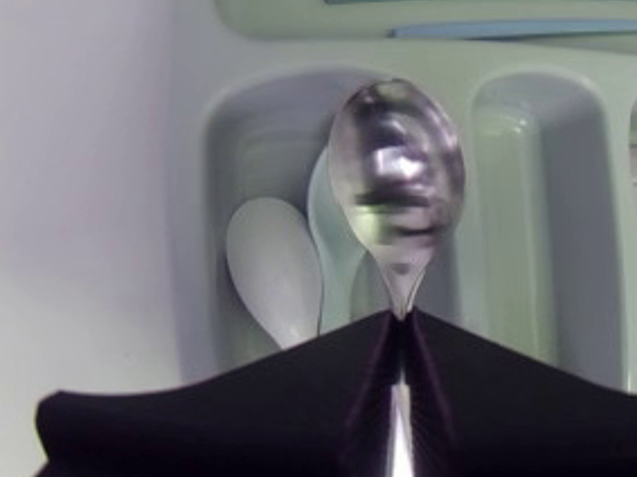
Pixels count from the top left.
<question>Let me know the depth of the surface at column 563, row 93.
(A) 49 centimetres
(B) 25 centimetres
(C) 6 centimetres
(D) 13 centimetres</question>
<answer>D</answer>
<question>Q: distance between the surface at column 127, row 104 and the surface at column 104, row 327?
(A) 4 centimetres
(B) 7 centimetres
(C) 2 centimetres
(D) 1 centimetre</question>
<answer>B</answer>
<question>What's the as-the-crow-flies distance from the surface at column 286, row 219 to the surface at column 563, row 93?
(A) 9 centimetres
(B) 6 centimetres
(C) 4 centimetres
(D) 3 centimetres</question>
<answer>A</answer>
